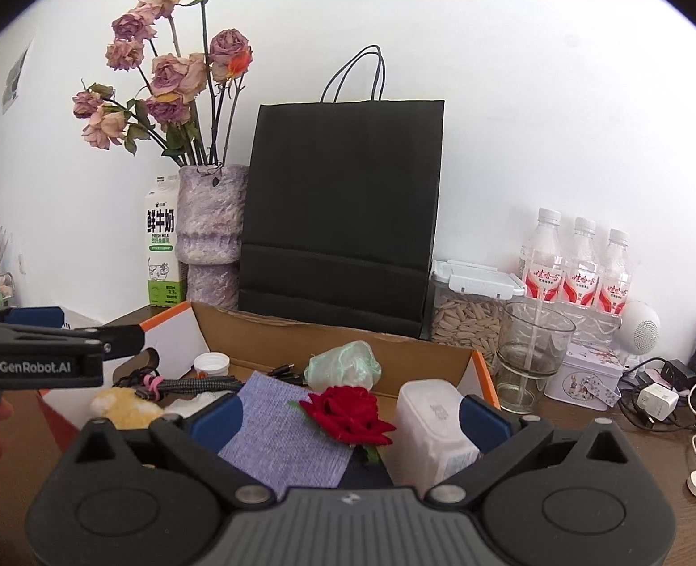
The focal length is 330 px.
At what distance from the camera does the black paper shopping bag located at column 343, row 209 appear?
~399 mm

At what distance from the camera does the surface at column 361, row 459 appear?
~194 mm

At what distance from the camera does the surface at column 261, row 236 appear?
~436 mm

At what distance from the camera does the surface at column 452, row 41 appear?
~399 mm

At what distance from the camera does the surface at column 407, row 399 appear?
~200 mm

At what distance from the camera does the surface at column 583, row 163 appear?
~385 mm

